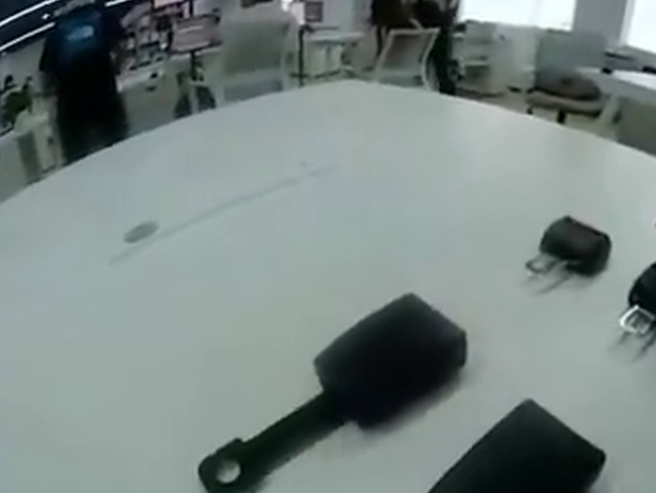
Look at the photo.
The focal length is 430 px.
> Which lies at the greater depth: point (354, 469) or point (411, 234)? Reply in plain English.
That's point (411, 234).
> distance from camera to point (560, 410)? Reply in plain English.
Roughly 0.192 m.
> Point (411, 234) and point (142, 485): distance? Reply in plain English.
About 0.282 m.
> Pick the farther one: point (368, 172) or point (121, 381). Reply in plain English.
Point (368, 172) sits farther back.
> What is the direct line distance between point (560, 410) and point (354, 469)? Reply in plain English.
About 0.114 m.
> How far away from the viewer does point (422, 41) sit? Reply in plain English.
2.974 m or so.
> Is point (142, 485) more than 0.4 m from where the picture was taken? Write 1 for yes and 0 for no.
0
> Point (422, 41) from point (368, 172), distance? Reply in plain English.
I'd say 2.929 m.
